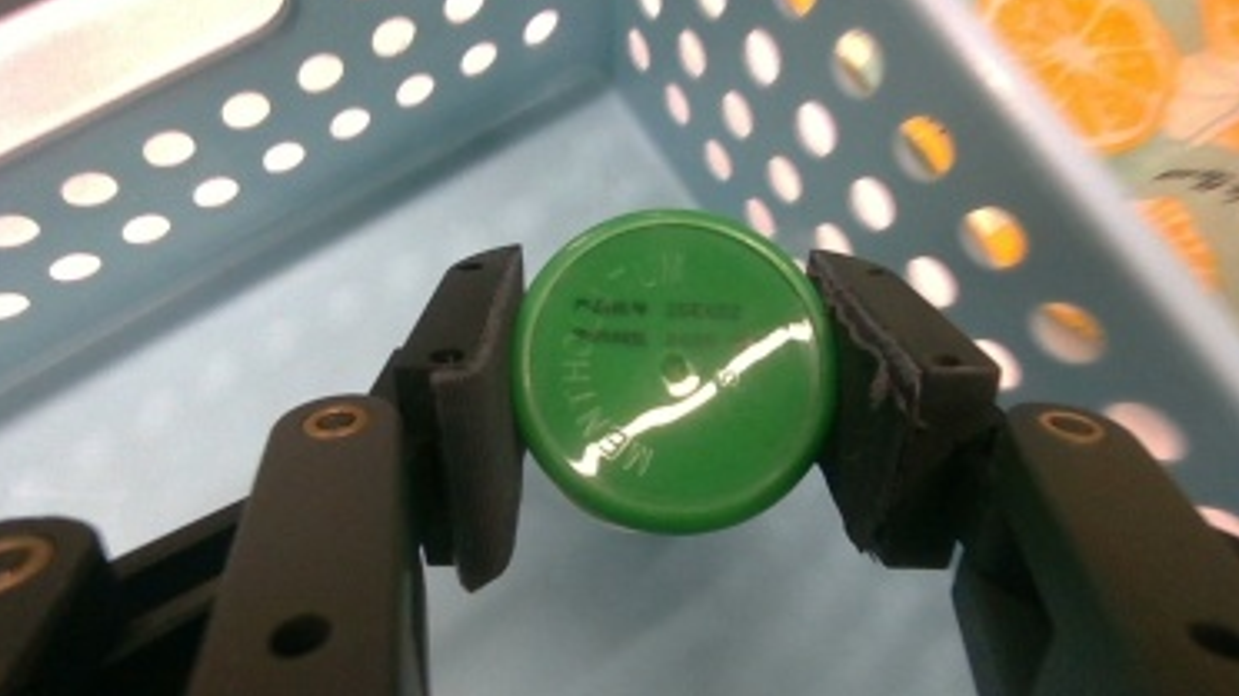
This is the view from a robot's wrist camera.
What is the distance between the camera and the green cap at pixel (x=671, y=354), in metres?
0.081 m, roughly.

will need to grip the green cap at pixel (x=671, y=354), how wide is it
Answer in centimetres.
Close to 3.5 cm.

